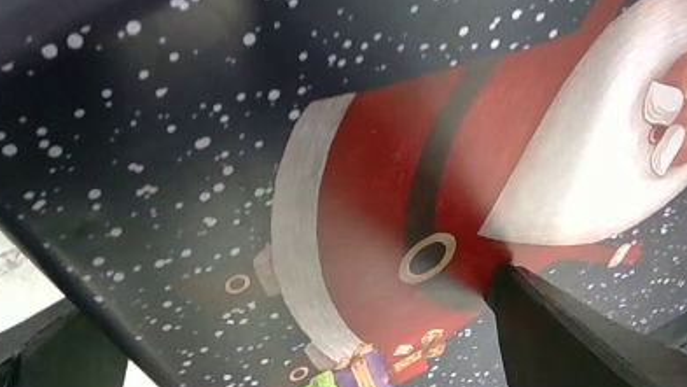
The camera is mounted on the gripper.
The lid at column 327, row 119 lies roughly 6 cm from the fingertips.
